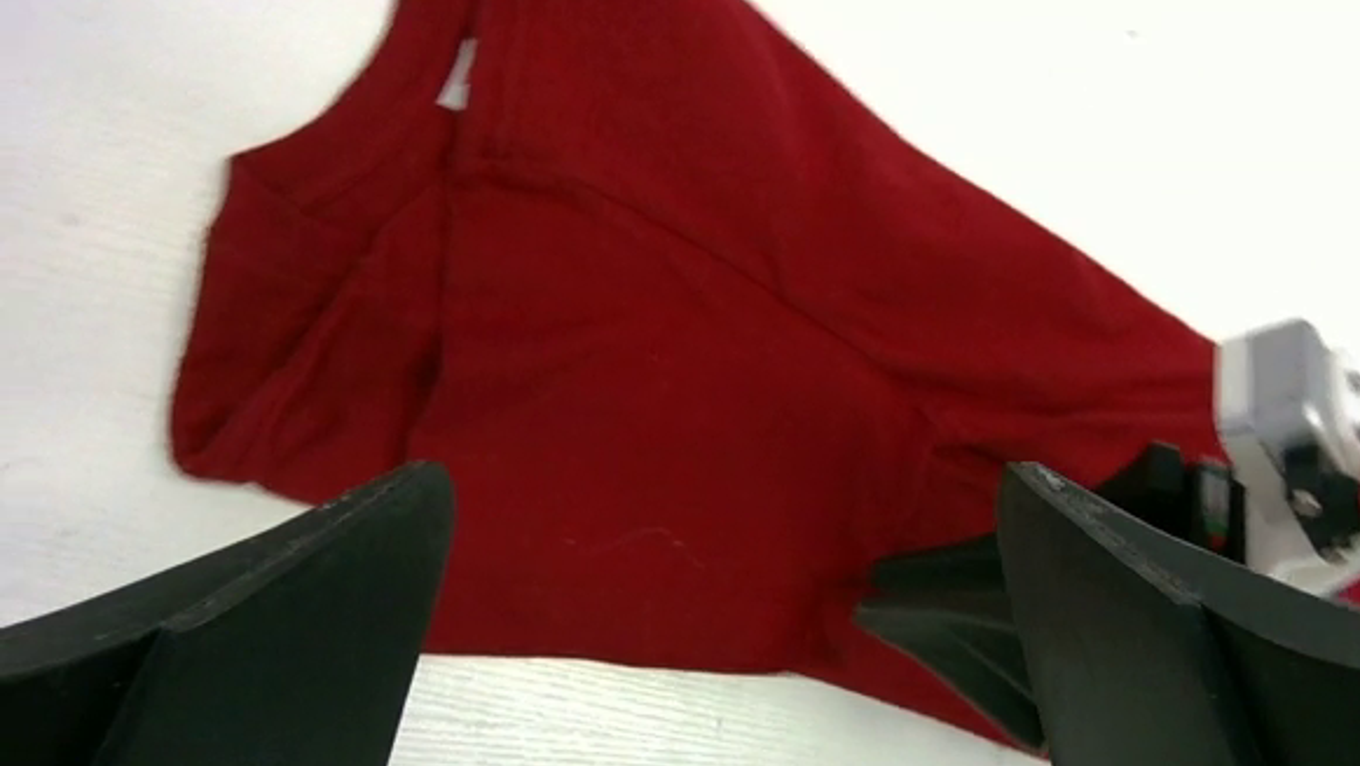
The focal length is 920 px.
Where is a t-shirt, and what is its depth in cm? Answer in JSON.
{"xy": [719, 354], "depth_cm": 35.5}
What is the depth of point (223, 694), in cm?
8.6
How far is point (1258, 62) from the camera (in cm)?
54.0
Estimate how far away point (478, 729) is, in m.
0.32
